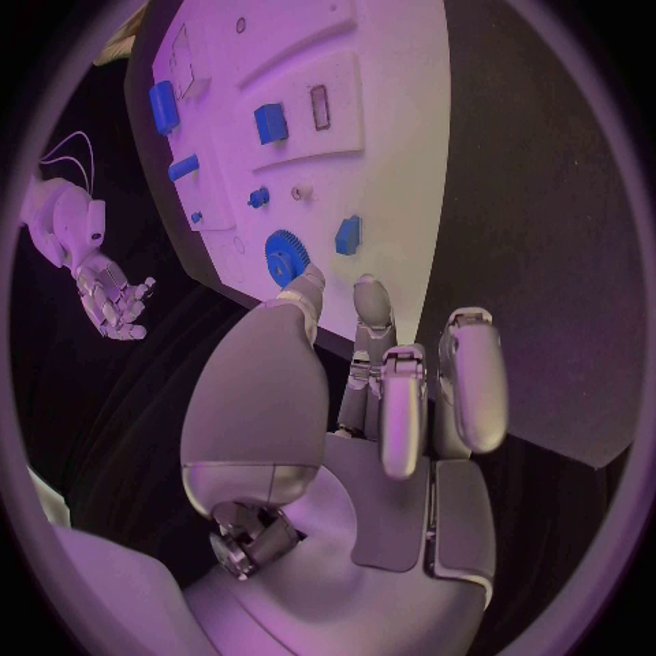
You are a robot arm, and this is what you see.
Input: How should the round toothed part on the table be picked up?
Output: Grip it gently by opposite sides of its outer rim so the teeth aren't damaged.
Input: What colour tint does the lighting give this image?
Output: The image has a purple-pink tint, strongest towards the left side.
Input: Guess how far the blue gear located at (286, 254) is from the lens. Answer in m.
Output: 0.182
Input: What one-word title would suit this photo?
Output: Robotics
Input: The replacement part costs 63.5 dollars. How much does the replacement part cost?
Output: 63.5 dollars
